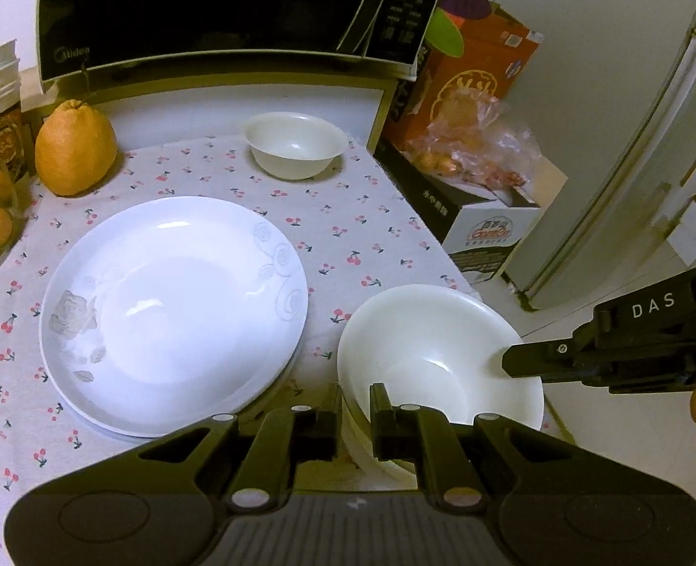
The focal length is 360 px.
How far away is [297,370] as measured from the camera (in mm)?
219

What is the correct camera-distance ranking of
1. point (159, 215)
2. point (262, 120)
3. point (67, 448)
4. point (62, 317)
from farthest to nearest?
1. point (262, 120)
2. point (159, 215)
3. point (62, 317)
4. point (67, 448)

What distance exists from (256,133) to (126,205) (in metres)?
0.154

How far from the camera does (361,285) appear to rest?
0.281 metres

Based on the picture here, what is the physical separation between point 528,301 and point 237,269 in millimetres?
686

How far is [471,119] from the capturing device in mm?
562

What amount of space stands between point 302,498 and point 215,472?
2.5cm

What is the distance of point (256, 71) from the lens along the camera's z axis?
35.8 cm

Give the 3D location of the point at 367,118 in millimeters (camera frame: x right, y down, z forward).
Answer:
(27, -238, 480)

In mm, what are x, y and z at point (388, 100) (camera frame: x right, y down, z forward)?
(56, -262, 468)

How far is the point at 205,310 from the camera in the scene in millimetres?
216

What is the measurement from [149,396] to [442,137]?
59.4 cm

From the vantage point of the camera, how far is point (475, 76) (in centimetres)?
54.4

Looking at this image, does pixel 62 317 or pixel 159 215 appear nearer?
pixel 62 317

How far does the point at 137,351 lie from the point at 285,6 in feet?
1.074

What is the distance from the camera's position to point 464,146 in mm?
556

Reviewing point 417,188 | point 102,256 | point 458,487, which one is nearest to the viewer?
point 458,487

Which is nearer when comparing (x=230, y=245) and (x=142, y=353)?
(x=142, y=353)

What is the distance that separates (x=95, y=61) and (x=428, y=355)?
381 millimetres

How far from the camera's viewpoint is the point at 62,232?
23.9 centimetres

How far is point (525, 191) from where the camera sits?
0.660 m

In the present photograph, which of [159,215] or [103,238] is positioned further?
[159,215]

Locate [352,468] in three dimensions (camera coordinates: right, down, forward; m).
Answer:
(0.002, 0.104, 0.184)
